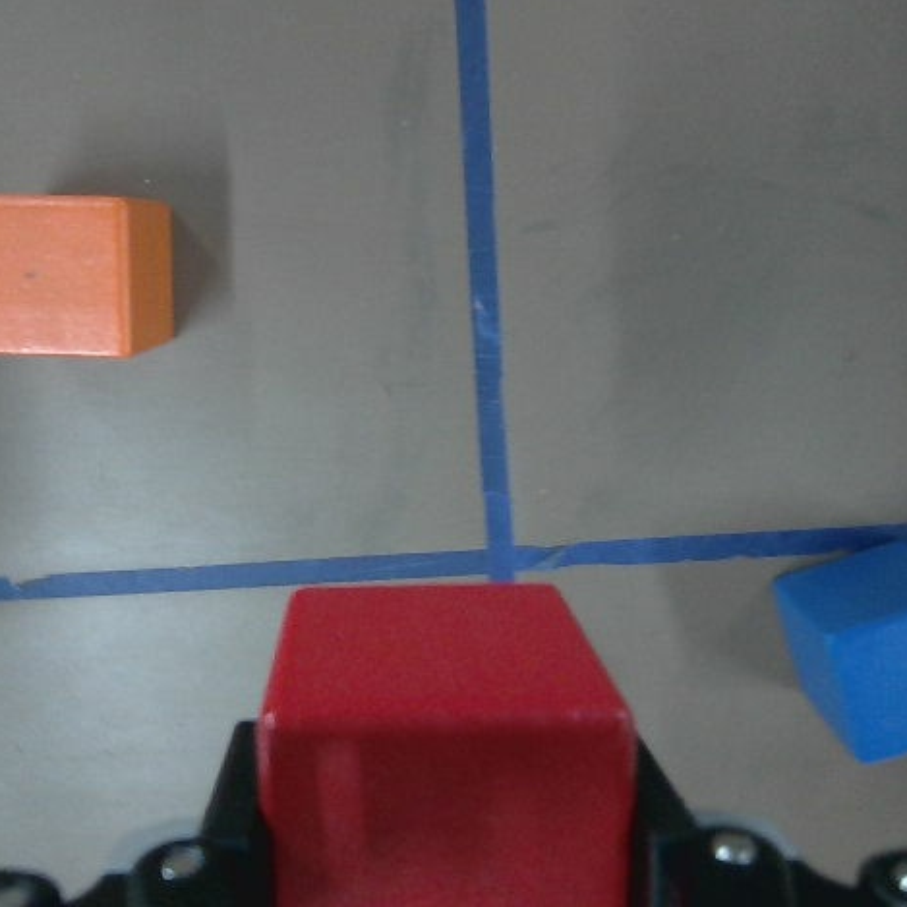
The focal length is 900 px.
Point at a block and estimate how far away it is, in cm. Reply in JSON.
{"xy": [447, 731], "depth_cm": 11.7}
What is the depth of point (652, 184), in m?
0.30
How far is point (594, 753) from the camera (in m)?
0.12
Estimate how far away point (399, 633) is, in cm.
14.1
